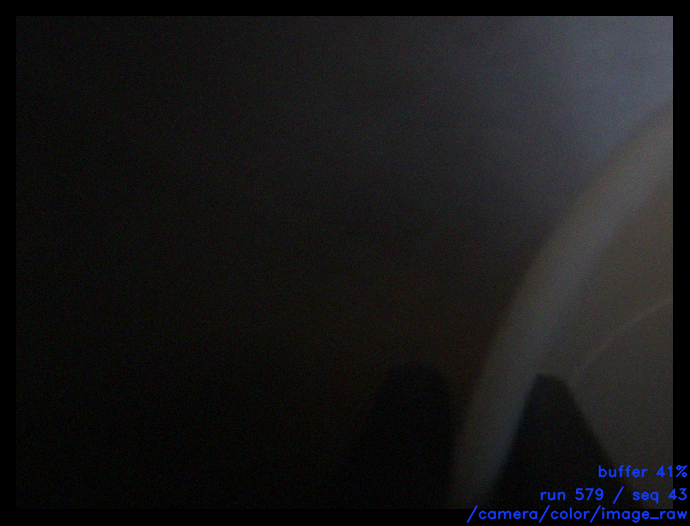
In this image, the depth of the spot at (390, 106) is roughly 15.8 cm.
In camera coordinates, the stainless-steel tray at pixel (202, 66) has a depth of 15.1 cm.
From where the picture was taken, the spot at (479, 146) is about 16.2 cm away.
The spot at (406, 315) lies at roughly 15.8 cm from the camera.
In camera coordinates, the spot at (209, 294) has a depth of 15.0 cm.
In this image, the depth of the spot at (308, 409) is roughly 15.3 cm.
